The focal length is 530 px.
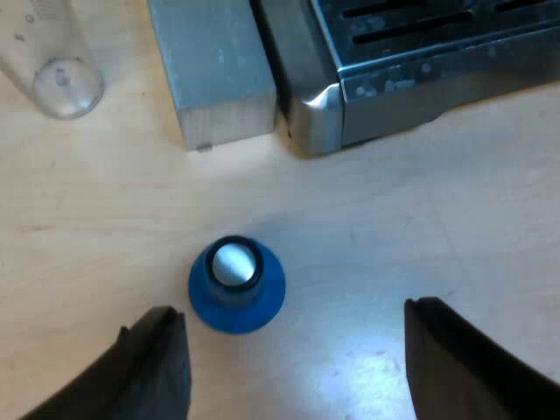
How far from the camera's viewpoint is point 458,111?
0.32 m

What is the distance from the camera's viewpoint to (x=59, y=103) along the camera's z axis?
28.8 centimetres

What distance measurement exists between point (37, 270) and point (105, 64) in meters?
0.13

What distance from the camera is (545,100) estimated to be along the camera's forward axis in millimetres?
330

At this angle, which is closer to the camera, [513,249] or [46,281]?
[46,281]

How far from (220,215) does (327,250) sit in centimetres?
6.3

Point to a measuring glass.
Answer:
(57, 75)

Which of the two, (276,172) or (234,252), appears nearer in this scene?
(234,252)

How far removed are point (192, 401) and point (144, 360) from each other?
7.48 inches

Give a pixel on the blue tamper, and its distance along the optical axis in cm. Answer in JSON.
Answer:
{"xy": [235, 284], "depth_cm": 21.5}

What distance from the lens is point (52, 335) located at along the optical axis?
10.66 inches

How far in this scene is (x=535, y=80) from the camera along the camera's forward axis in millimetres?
304

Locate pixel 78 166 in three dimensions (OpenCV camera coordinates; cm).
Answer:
(-11.6, -3.1, 29.6)

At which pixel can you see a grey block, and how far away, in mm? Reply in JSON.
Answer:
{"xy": [214, 66], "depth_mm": 262}

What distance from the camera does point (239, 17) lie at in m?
0.27

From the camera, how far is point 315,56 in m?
0.27

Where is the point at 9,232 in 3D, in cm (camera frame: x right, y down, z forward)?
(-14.7, 0.5, 28.4)

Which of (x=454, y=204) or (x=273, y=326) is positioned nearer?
(x=273, y=326)

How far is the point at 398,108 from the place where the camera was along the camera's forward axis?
28.0 cm

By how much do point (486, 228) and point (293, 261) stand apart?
0.11 m
